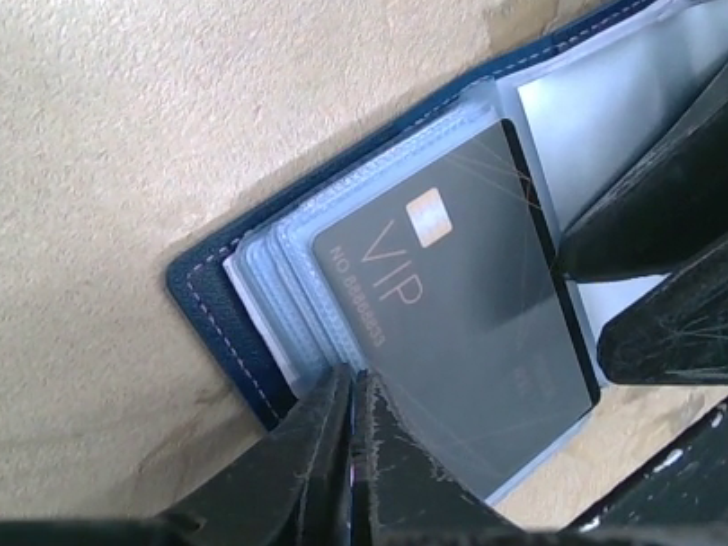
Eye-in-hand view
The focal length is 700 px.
**depth of pixel [683, 130] relative to pixel [97, 198], how much more**
2.9 centimetres

**How much distance separates the camera from pixel [581, 449]?**
21.4 centimetres

**How do pixel [123, 379] and pixel [394, 500] compare, which is closer to the camera?**
Pixel [394, 500]

